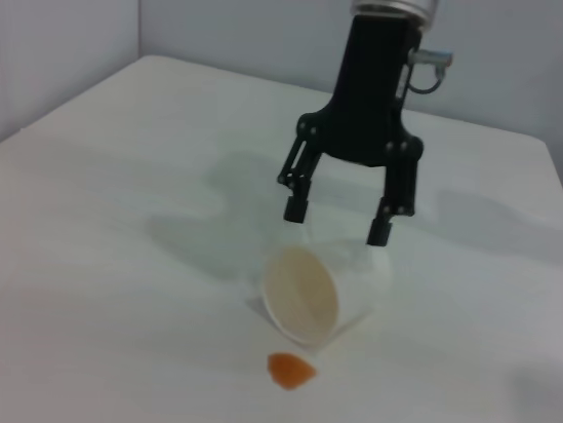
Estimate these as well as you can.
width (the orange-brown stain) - 3 cm
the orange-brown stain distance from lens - 42 cm
